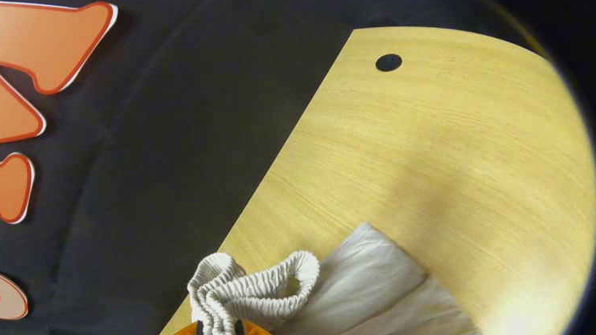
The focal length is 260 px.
Input: Is the waist at x=254, y=291 more remote from the camera than the spot at x=172, y=246? Yes or no?
Output: No.
Input: What's the distance between the spot at x=172, y=246 and the spot at x=44, y=124? (in m)
Output: 0.304 metres.
Input: Tell me the distance between the waist at x=254, y=291 and the spot at x=242, y=175. (in m)
Output: 0.292 metres.
Input: Calculate the distance from the spot at x=289, y=86 to the spot at x=41, y=215. (in m)
Output: 0.451 metres.
Input: please estimate depth for the spot at x=16, y=265
(in m)
Output: 0.181 metres.
